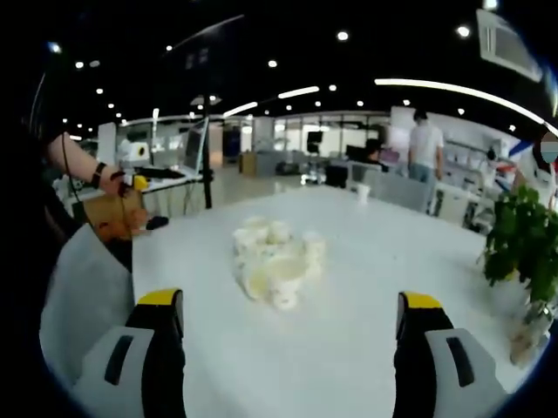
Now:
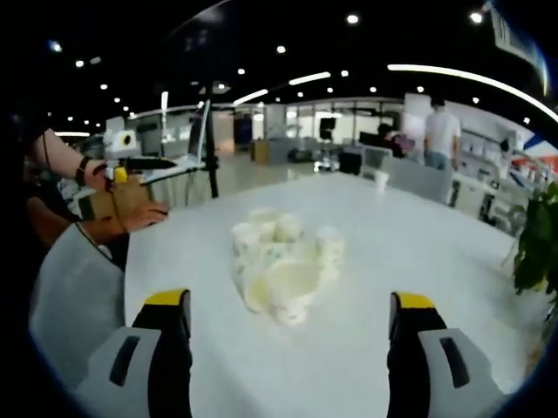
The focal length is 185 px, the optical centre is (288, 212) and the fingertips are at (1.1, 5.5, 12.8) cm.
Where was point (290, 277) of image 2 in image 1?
[283, 268]
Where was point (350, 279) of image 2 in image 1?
[332, 275]
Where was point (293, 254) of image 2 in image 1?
[284, 252]
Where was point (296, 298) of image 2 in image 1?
[287, 282]
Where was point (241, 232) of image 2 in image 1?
[241, 236]
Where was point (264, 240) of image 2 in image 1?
[259, 243]
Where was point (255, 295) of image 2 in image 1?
[254, 286]
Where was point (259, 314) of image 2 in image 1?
[257, 301]
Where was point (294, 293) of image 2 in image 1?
[286, 280]
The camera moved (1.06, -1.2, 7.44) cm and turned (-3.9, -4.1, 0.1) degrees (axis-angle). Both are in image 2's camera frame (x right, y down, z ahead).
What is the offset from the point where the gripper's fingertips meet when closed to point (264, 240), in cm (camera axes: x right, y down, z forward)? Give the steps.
Same point in image 1: (259, 243)
Lens distortion: small
Without the rotation = (259, 243) rotated by (3.9, 4.1, -0.1) degrees = (273, 230)
Parallax in y = 230 − 240 = -10 px
Pixels from centre = 230 − 212 = 18 px
Depth = (focal length × move down − pixels from centre × move ahead) ÷ parallax = (185 × (-1.2) − 18 × 7.44) ÷ (-10) = (-222 − 133.92) ÷ (-10) = -355.92 ÷ (-10) = 35.6 cm
Right of the camera ≈ -4.7 cm
Down from the camera ≈ 5.6 cm
From the fingertips = (right, down, depth) − fingertips = (-4.7, 5.6, 35.6) − (1.1, 5.5, 12.8) = (-5.8, 0.1, 22.8) cm
Is that point where the fingertips would close? no
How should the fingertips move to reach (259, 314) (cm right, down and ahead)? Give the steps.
Same point in image 1: (257, 301)
Lens distortion: too large to triangulate
Depth by eye ≈ 25.4 cm
Right of the camera ≈ -4.5 cm
Down from the camera ≈ 16.0 cm
From the fingertips = (right, down, depth) − fingertips = (-4.5, 16.0, 25.4) − (1.1, 5.5, 12.8) = (-5.6, 10.5, 12.6) cm
Is that point where the fingertips would close? no
